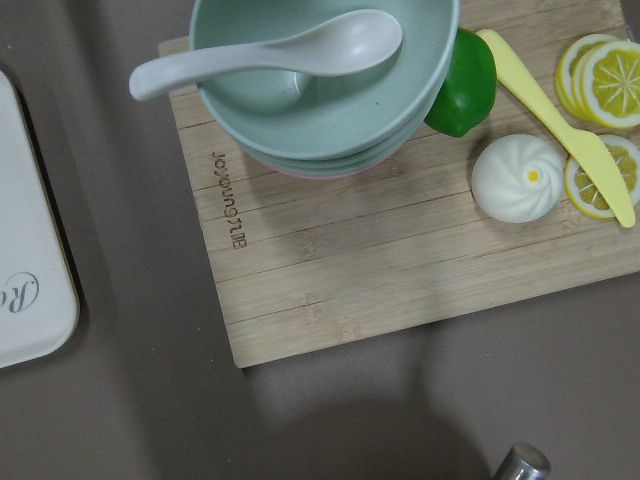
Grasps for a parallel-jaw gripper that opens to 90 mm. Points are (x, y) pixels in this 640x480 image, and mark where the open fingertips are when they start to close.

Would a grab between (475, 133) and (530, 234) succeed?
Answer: Yes

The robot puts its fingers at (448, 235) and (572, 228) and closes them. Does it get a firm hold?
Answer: No

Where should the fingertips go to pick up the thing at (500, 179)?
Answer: [[496, 123], [522, 236]]

